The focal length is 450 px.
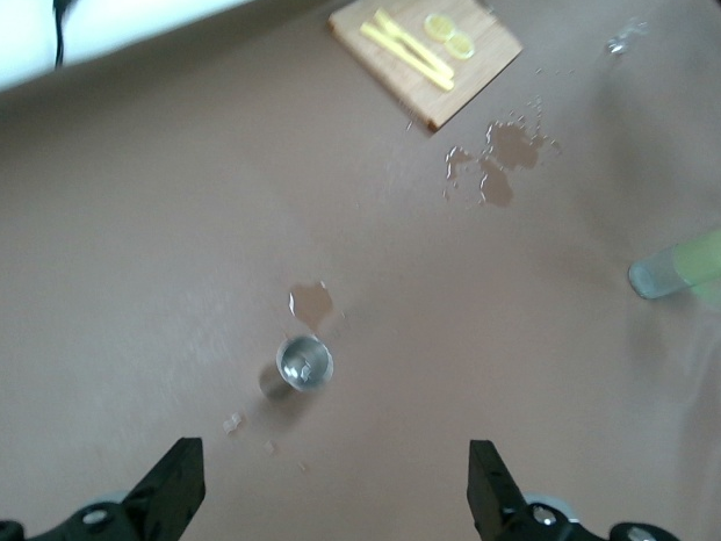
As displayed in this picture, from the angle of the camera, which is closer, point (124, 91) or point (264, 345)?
point (264, 345)

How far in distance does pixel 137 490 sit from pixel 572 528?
0.352ft

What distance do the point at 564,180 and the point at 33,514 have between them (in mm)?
852

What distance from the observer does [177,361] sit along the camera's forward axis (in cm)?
46.3

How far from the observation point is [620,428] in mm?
653

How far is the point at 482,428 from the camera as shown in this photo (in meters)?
0.568

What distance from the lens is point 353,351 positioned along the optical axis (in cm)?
53.9

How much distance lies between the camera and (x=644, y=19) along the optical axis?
1.148 metres

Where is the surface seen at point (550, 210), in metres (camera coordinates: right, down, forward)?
(0.323, -0.101, 0.758)

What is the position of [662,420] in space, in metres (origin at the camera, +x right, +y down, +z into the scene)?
(0.474, 0.236, 0.690)

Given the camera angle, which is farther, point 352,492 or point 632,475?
point 632,475

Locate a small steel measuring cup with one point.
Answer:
(303, 366)

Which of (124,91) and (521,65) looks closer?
(124,91)

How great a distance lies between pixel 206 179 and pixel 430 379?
36.9 cm

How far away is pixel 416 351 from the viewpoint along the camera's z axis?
0.570m

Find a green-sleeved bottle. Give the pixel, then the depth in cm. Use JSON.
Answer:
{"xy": [689, 261], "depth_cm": 69.1}

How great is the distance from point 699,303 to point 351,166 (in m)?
0.710

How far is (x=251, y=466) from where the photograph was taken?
0.455 meters

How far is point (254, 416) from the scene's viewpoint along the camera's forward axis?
1.551 ft
